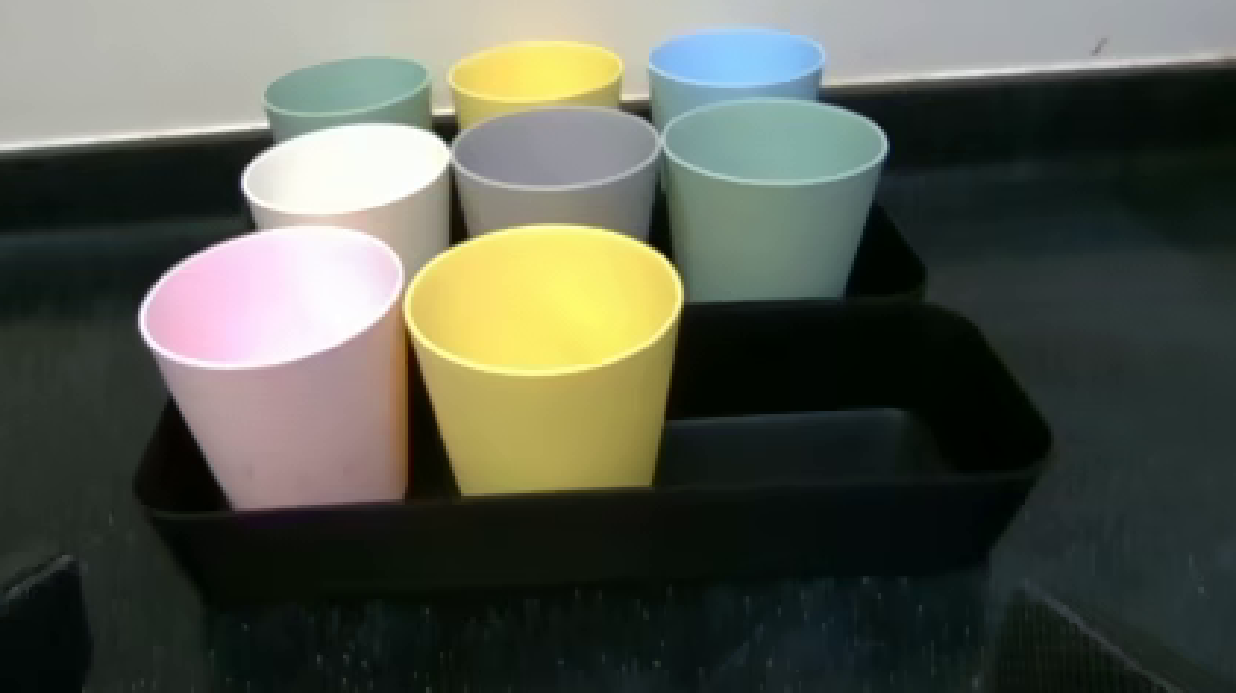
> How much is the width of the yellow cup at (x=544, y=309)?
About 76 mm across.
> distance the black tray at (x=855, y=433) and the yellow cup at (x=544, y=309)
I'd say 133 mm.
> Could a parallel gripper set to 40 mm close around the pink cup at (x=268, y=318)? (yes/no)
No
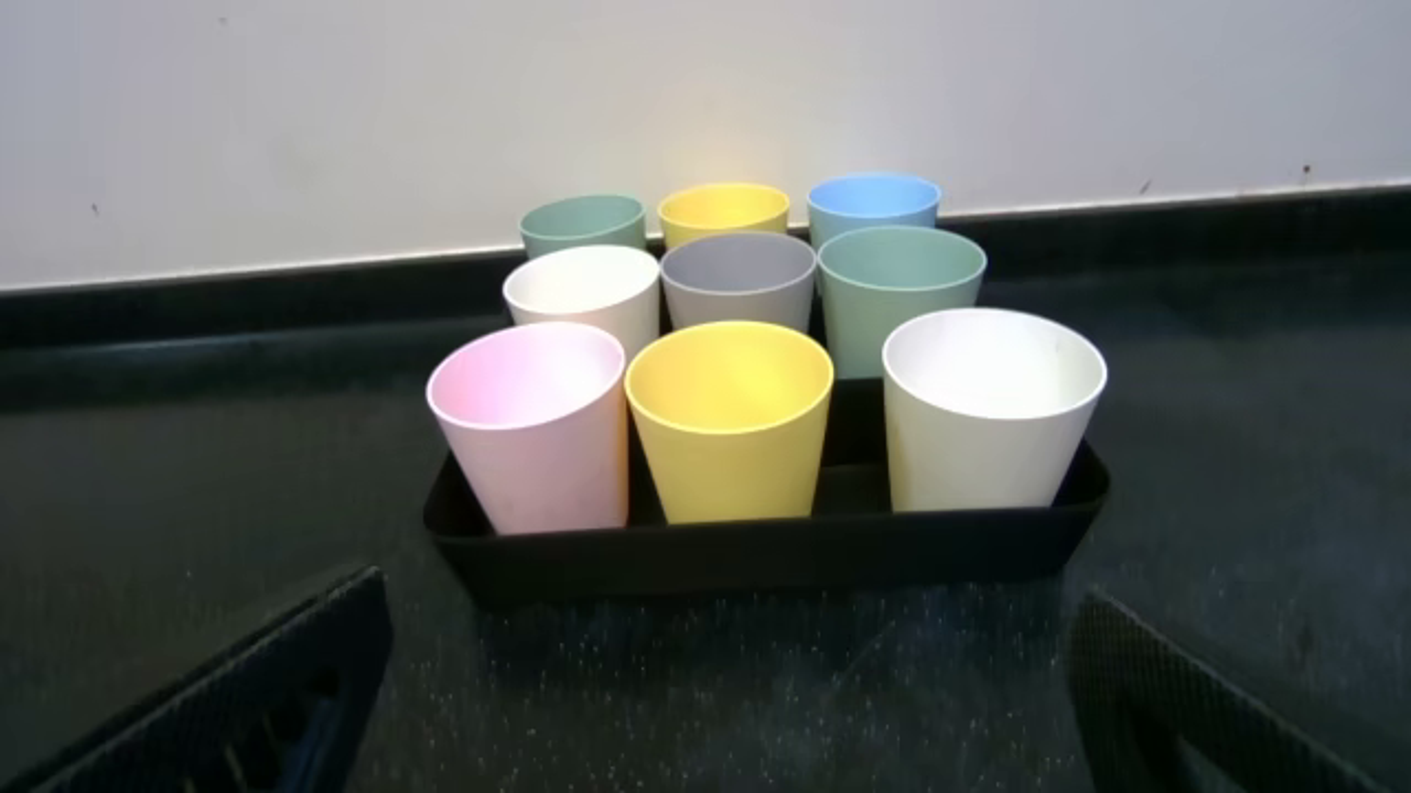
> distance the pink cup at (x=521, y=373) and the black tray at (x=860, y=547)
I'd say 174 mm.
